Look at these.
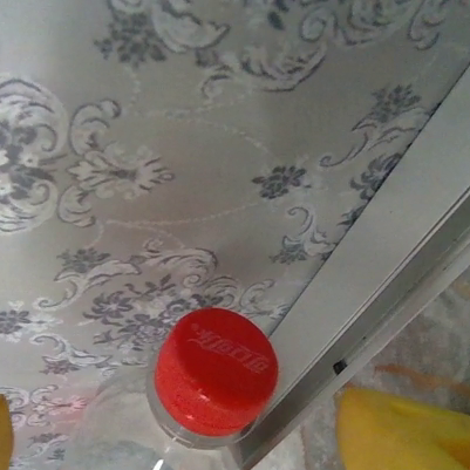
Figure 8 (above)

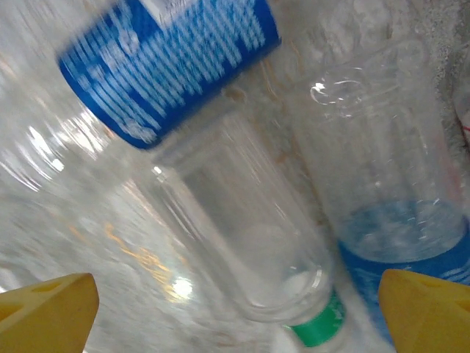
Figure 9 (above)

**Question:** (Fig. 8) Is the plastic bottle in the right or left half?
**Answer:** Left

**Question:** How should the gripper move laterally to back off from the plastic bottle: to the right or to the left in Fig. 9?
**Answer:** Left

